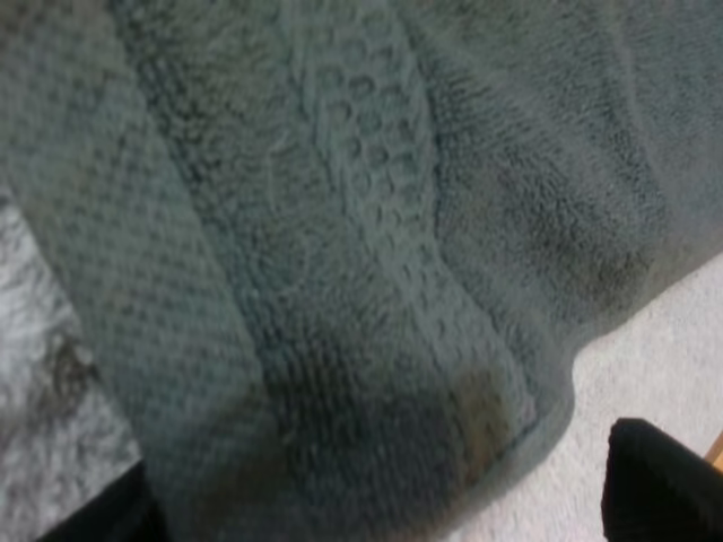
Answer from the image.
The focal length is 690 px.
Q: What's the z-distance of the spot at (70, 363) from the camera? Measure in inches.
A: 3.5 in
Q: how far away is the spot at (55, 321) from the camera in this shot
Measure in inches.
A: 3.4 in
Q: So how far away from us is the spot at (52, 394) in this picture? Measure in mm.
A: 89 mm
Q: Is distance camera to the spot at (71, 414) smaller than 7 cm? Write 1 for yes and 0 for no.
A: 0
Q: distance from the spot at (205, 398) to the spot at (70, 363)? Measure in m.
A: 0.019 m
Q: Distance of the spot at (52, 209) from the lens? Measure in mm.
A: 79 mm
